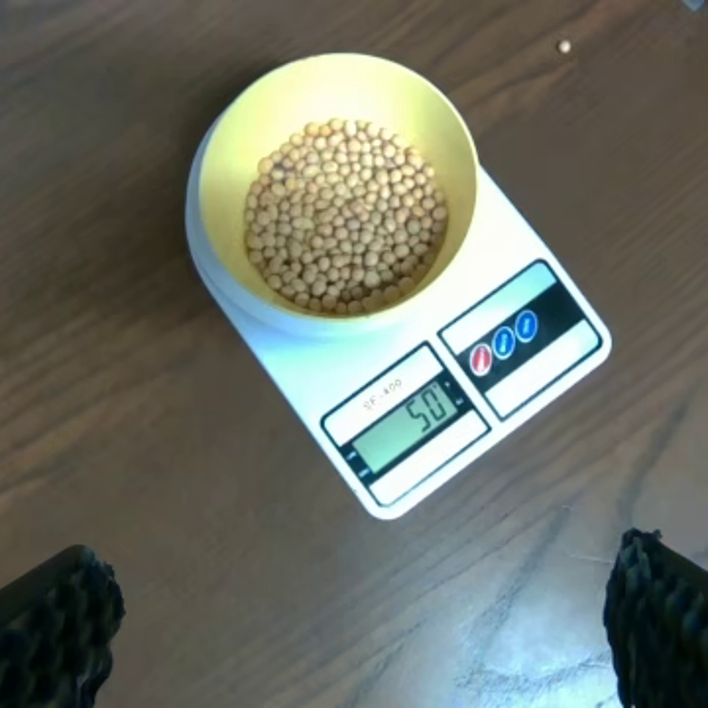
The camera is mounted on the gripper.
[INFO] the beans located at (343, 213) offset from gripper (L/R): Left: 0.9 cm.
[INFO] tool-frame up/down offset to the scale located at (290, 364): Down: 7.1 cm.
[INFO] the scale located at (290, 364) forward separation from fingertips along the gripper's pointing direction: 21.1 cm.
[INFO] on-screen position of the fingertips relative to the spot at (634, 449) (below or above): Below.
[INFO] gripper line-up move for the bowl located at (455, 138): Right: 4.1 cm / up: 3.4 cm.
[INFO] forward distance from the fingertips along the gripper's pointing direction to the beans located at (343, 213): 23.2 cm.
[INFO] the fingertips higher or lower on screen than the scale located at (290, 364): Lower.
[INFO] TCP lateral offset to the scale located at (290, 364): Left: 3.6 cm.
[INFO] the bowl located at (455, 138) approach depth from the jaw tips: 22.2 cm.
